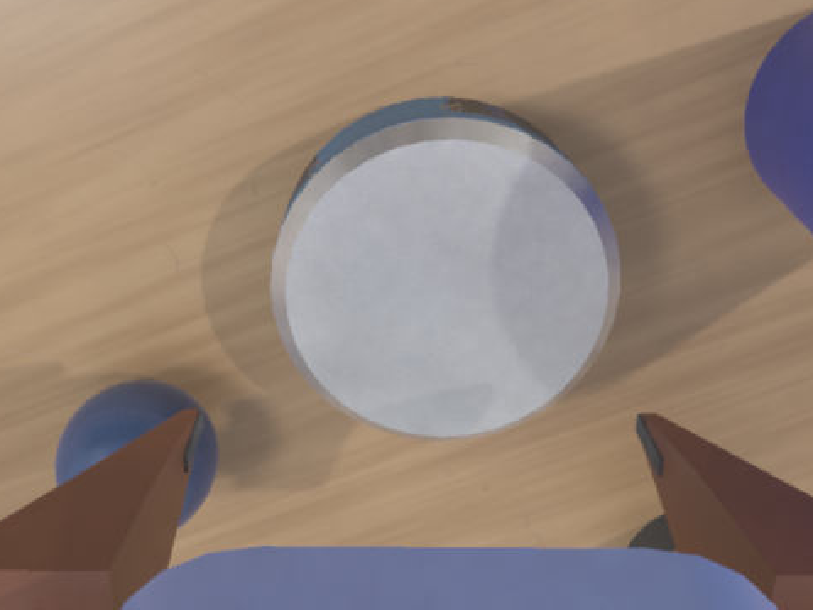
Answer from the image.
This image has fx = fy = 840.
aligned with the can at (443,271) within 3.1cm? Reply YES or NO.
YES.

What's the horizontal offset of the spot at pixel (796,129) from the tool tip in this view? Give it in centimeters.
Right: 8.5cm.

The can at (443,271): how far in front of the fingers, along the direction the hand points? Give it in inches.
1.4in.

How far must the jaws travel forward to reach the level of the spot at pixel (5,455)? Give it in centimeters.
6.9cm.

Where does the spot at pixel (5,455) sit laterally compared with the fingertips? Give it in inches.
Left: 4.8in.

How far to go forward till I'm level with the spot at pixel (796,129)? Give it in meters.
0.036m.

